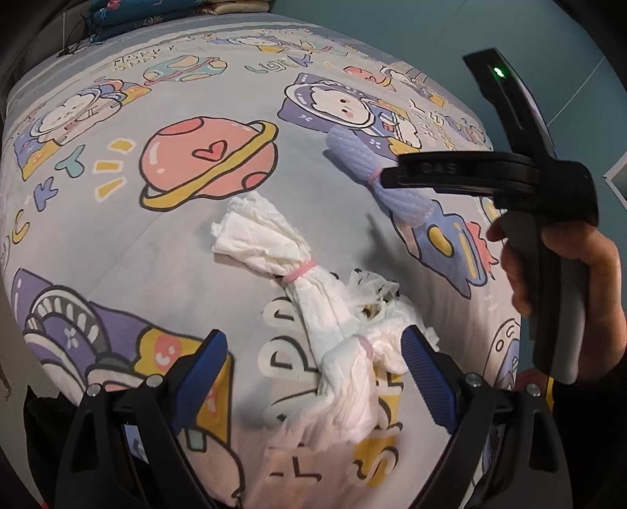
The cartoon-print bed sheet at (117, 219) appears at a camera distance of 151 millimeters.
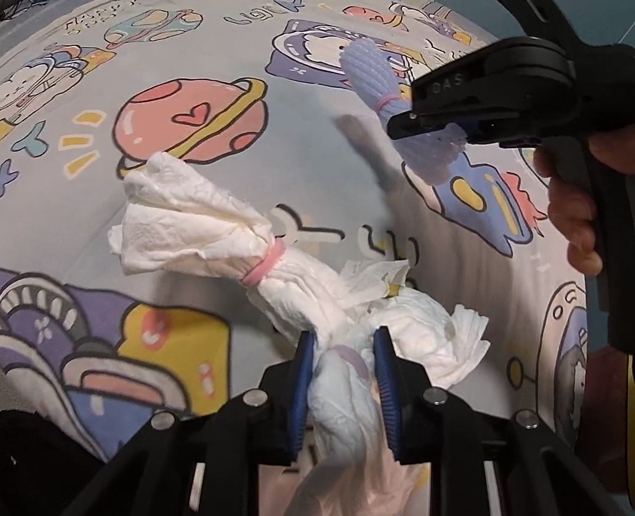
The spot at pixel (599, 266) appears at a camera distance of 93 millimeters.
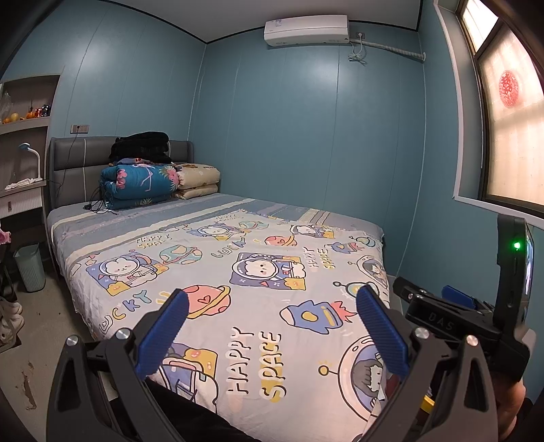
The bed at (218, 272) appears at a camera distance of 699 millimeters.
